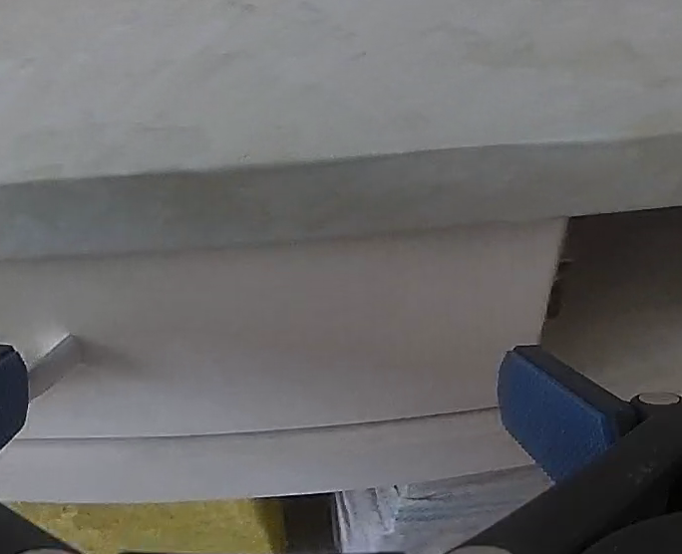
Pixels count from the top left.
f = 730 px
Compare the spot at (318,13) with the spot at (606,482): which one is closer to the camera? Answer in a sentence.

Measured from the camera, the closer of the spot at (318,13) and the spot at (606,482) is the spot at (606,482).

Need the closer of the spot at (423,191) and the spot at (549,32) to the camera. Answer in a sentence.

Weighing the spot at (423,191) against the spot at (549,32) for camera distance, the nearer is the spot at (423,191).

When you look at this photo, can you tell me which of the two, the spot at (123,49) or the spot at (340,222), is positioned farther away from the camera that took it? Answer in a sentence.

Measured from the camera, the farther of the spot at (123,49) and the spot at (340,222) is the spot at (123,49).

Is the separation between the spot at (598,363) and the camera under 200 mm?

No.

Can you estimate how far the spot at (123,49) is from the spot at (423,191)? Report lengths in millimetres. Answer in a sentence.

From the spot at (423,191) to the spot at (123,49) it is 141 mm.

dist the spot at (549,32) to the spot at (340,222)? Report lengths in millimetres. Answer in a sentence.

The real-world distance between the spot at (549,32) and the spot at (340,222) is approximately 136 mm.

